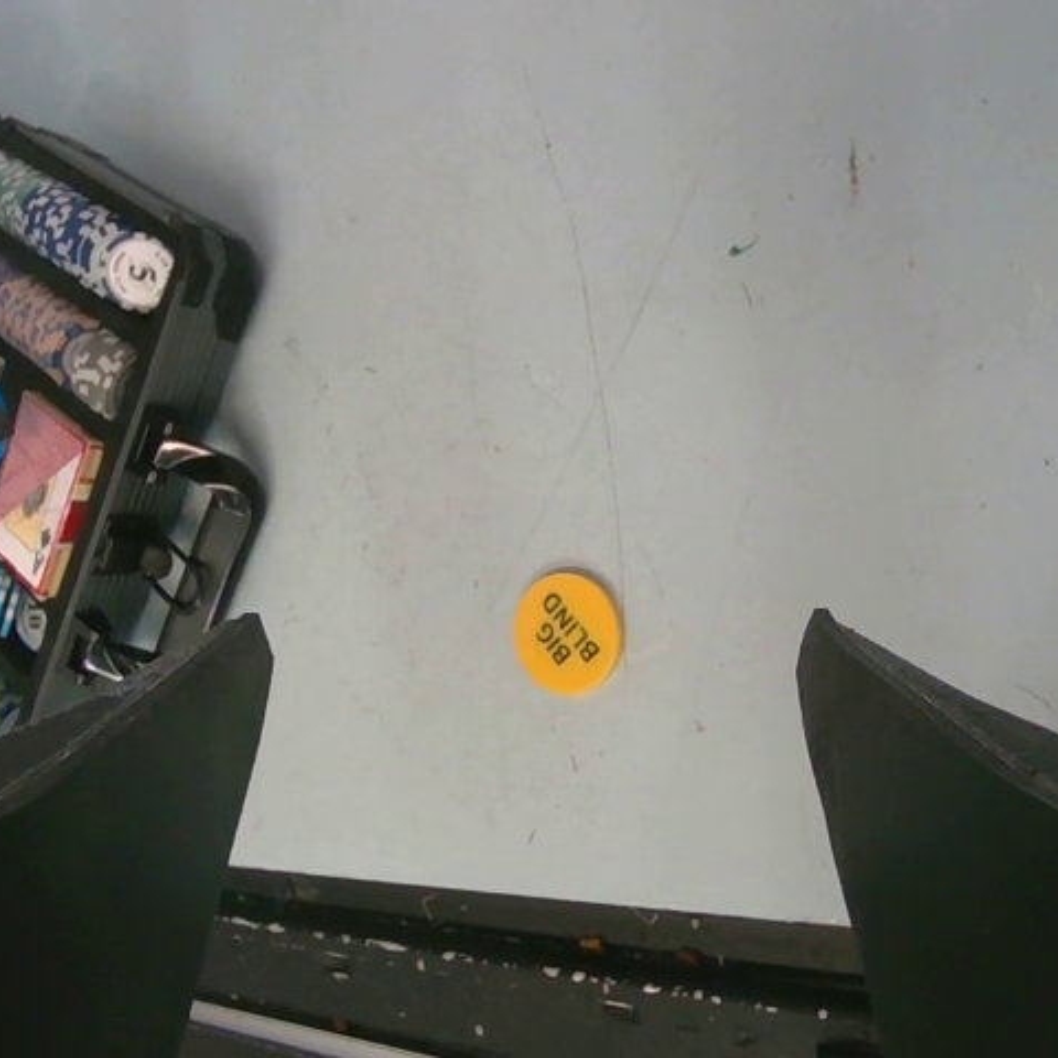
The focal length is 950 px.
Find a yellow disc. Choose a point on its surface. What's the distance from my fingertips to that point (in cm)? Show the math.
Where the fingertips would meet: pixel (528, 637), depth ~ 14.9 cm
Yellow disc: pixel (567, 627), depth ~ 39.2 cm
Ahead = object depth - fingertip depth = 39.2 - 14.9 = 24.3 cm
Right of the fingertips ~ 1.3 cm
Down from the fingertips ~ 2.3 cm
Distance = sqrt(ahead**2 + right**2 + down**2) = sqrt(24.3**2 + 1.3**2 + 2.3**2) = 24.4 cm
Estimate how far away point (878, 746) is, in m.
0.114
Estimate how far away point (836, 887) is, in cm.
33.8
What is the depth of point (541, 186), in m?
0.408
